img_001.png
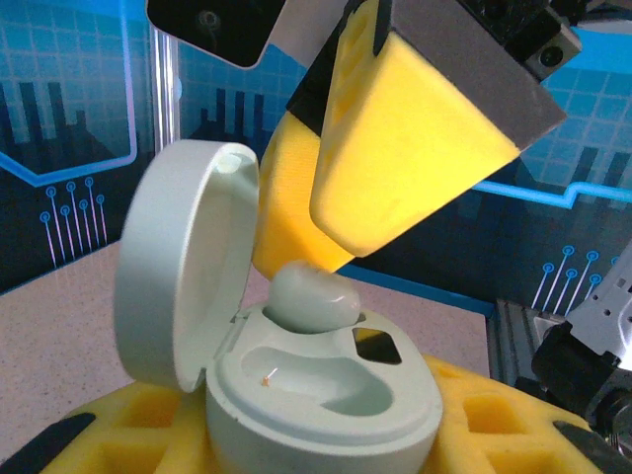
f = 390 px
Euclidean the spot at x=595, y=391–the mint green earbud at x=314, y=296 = 0.384 m
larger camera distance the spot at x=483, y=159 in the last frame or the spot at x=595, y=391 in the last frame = the spot at x=595, y=391 in the last frame
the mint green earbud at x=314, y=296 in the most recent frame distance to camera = 0.080 m
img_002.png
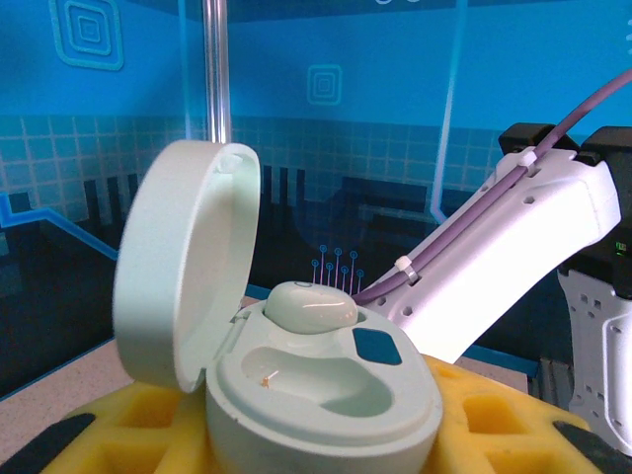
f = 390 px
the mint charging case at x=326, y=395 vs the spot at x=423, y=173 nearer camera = the mint charging case at x=326, y=395
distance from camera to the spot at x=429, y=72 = 0.672 m
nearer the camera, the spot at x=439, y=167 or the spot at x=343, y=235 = the spot at x=439, y=167
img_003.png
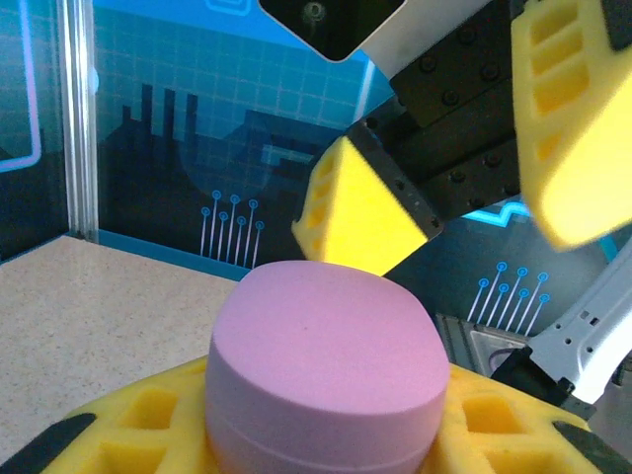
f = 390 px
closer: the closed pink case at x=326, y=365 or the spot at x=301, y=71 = the closed pink case at x=326, y=365
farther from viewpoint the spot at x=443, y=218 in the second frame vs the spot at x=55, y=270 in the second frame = the spot at x=443, y=218 in the second frame
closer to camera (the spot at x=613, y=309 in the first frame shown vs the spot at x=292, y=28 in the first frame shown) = the spot at x=292, y=28 in the first frame shown
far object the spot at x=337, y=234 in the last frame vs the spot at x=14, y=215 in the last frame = the spot at x=14, y=215 in the last frame
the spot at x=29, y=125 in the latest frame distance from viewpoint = 0.624 m
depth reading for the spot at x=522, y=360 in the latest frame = 0.385 m
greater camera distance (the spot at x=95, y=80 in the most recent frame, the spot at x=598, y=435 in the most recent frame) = the spot at x=95, y=80 in the most recent frame
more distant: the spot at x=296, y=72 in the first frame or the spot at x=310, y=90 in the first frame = the spot at x=296, y=72 in the first frame
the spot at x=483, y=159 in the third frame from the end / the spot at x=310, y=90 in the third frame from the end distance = 0.081 m
